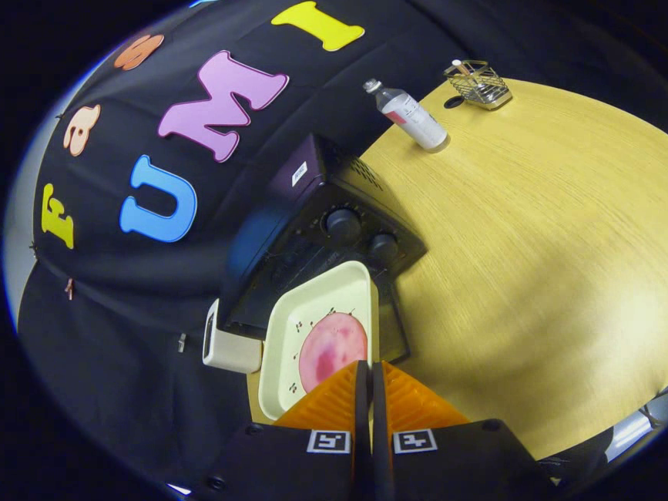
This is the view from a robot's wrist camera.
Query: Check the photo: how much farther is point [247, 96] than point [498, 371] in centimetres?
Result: Approximately 38.5 cm.
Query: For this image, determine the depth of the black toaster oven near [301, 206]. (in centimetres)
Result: The camera is 24.7 cm from the black toaster oven near [301, 206].
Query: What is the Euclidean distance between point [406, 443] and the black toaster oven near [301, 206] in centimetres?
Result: Just about 23.3 cm.
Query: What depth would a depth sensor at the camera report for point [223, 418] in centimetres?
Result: The depth is 67.4 cm.
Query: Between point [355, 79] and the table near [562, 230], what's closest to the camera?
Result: The table near [562, 230] is the nearer one.
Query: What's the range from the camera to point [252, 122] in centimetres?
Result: 63.0 cm from the camera.
